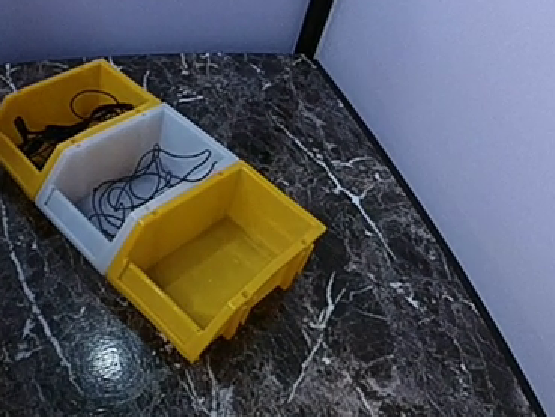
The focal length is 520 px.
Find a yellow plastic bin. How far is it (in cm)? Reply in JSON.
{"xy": [232, 240], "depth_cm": 56.7}
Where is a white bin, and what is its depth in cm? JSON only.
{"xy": [112, 152], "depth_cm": 53.8}
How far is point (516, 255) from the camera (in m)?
0.568
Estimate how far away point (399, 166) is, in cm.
75.1
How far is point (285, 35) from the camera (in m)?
0.903
